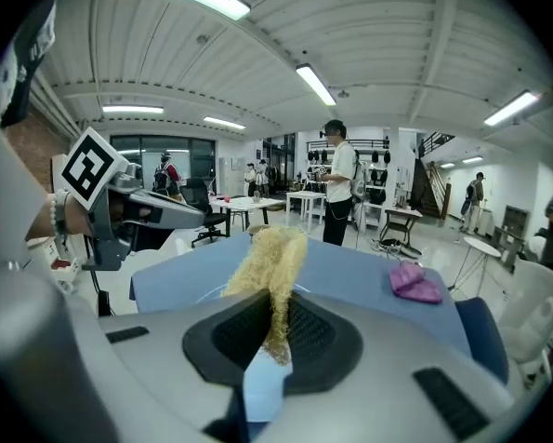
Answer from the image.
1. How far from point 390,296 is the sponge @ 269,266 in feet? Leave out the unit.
1.1
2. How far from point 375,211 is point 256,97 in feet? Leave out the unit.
12.4
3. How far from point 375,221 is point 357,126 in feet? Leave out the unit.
7.9
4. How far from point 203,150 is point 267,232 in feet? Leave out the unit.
18.4
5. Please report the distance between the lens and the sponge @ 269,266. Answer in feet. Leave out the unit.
0.4
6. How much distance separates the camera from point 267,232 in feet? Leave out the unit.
0.4
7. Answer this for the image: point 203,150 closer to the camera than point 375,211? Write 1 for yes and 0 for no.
0
